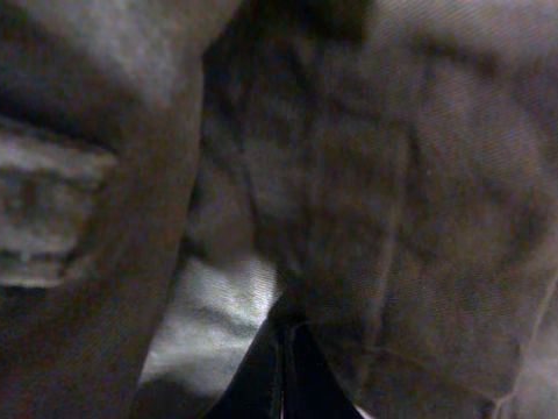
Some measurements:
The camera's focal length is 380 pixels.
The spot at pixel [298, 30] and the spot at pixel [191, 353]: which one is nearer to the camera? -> spot at pixel [298, 30]
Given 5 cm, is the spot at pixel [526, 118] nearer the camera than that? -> No.
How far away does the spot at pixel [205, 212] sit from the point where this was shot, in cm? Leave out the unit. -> 9.5
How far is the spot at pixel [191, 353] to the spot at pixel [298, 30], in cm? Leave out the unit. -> 8.8
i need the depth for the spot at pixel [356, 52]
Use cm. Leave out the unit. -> 7.7
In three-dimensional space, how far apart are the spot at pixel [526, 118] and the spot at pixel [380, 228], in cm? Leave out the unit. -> 3.7
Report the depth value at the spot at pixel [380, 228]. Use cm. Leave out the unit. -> 8.5
